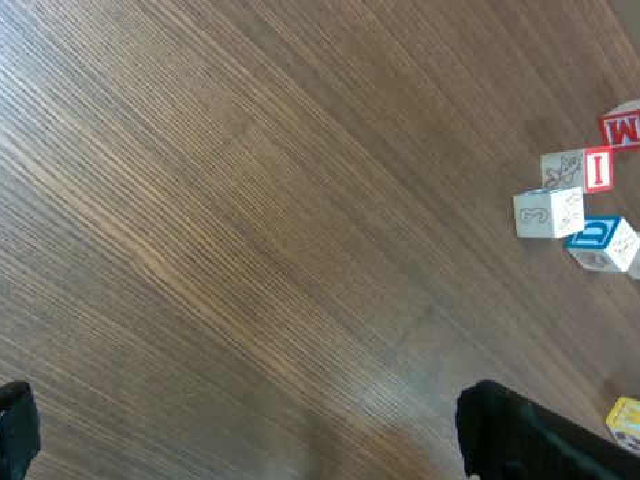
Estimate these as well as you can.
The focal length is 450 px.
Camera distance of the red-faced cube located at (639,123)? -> 12.7 in.
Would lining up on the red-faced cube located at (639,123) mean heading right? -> Yes.
